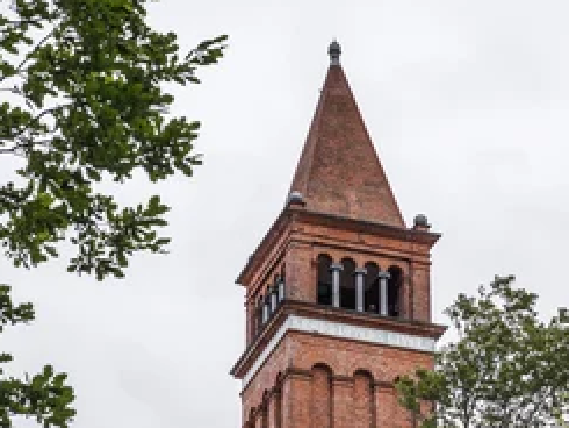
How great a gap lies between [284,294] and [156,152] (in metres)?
30.9

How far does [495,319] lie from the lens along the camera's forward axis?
24.2m

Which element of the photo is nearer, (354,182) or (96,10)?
(96,10)

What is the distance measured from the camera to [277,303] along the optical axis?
38.9 metres

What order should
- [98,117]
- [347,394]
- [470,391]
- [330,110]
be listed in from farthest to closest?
[330,110] → [347,394] → [470,391] → [98,117]

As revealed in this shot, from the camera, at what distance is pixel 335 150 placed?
41.7m

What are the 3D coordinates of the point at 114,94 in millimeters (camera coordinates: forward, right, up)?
(6526, -784, 553)

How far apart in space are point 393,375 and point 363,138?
8.55 metres

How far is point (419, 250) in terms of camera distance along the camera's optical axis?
129 ft

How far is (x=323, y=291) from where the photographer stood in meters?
38.5

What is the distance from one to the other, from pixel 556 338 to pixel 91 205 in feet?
57.5

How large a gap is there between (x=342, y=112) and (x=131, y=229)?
36.5 meters

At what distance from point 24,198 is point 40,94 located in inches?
21.2

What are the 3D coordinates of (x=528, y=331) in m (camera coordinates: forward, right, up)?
(23.80, 4.24, -2.04)

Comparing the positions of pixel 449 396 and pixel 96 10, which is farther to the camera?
pixel 449 396

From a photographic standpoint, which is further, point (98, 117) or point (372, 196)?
point (372, 196)

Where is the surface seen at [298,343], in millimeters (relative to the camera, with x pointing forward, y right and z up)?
(36560, 371, -3413)

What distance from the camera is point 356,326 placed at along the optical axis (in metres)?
37.2

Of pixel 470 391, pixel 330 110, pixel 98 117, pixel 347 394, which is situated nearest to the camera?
pixel 98 117

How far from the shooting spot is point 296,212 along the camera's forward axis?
3844cm

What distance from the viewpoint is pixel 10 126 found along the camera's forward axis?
6713mm

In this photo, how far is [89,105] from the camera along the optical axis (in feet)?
21.8

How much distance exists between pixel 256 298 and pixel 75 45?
34.5 metres
